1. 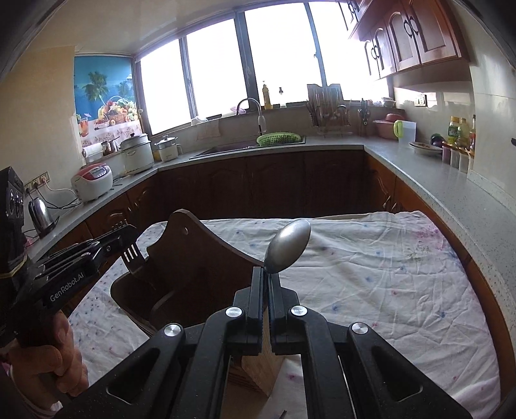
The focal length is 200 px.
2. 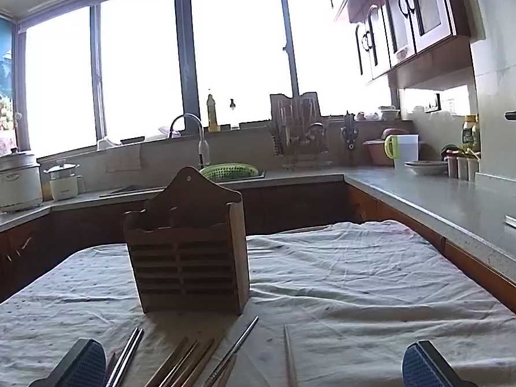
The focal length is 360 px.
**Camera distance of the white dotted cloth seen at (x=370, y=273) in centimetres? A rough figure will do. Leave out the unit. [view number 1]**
28

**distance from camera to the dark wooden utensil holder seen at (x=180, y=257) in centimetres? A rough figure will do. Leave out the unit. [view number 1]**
16

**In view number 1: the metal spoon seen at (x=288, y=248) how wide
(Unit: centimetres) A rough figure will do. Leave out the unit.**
2

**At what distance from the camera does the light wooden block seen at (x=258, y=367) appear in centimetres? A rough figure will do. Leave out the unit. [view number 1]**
11

